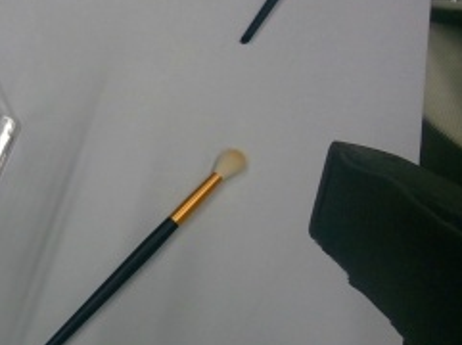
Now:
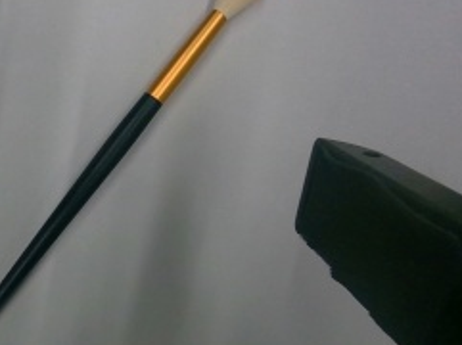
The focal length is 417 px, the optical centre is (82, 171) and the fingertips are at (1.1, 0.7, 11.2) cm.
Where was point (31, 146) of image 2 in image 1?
[87, 243]
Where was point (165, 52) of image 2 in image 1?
[183, 194]
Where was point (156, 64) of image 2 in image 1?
[176, 200]
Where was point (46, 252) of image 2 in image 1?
[86, 321]
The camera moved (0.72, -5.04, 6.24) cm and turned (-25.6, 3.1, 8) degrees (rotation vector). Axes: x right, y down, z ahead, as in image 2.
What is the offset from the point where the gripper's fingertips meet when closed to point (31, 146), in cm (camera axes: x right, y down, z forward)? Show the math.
Match in image 1: (87, 243)
Lens distortion: small
With the camera's turn undone = (87, 243) rotated by (25.6, -3.1, -8) degrees = (61, 54)
Shift in y = 54 - 146 = -92 px
Pixels from centre = 54 - 171 = -117 px
Depth = (focal length * move down - pixels from centre * move ahead) / shift = (417 * (-5.04) - (-117) * 6.24) / (-92) = (-2101.68 - (-730.08)) / (-92) = -1371.6 / (-92) = 14.9 cm
Right of the camera = (x - centre x) * depth / focal length = (31 - 82) * 14.9 / 417 = -1.8 cm
Down from the camera = (y - centre y) * depth / focal length = (146 - 171) * 14.9 / 417 = -0.9 cm
From the fingertips = (right, down, depth) - fingertips = (-1.8, -0.9, 14.9) - (1.1, 0.7, 11.2) = (-2.9, -1.6, 3.7) cm
Between the fingers? no
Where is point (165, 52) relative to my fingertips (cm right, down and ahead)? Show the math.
Match in image 1: (183, 194)
Lens distortion: small
With the camera's turn undone = (183, 194) rotated by (25.6, -3.1, -8) degrees = (155, -14)
Shift in y = -14 - 52 = -66 px
Pixels from centre = -14 - 171 = -185 px
Depth = (focal length * move down - pixels from centre * move ahead) / shift = (417 * (-5.04) - (-185) * 6.24) / (-66) = (-2101.68 - (-1154.4)) / (-66) = -947.28 / (-66) = 14.4 cm
Right of the camera = (x - centre x) * depth / focal length = (165 - 82) * 14.4 / 417 = 2.9 cm
Down from the camera = (y - centre y) * depth / focal length = (52 - 171) * 14.4 / 417 = -4.1 cm
From the fingertips = (right, down, depth) - fingertips = (2.9, -4.1, 14.4) - (1.1, 0.7, 11.2) = (1.8, -4.8, 3.2) cm
Between the fingers? no
